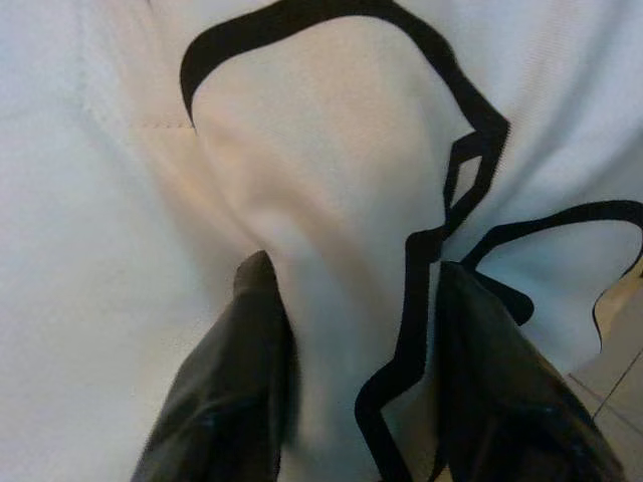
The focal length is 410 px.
What distance separates point [390, 413] from the camera? Approx. 76 millimetres
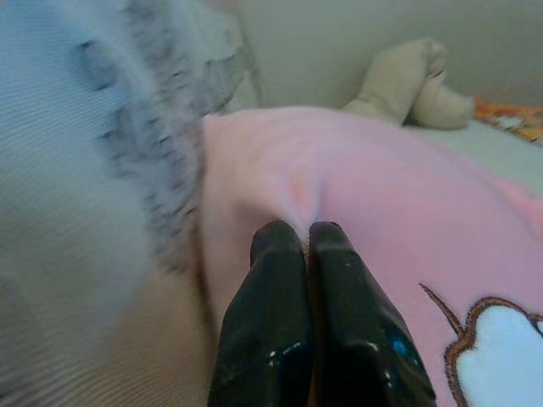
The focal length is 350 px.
What distance separates point [253, 264] from the camera? Approx. 81 millimetres
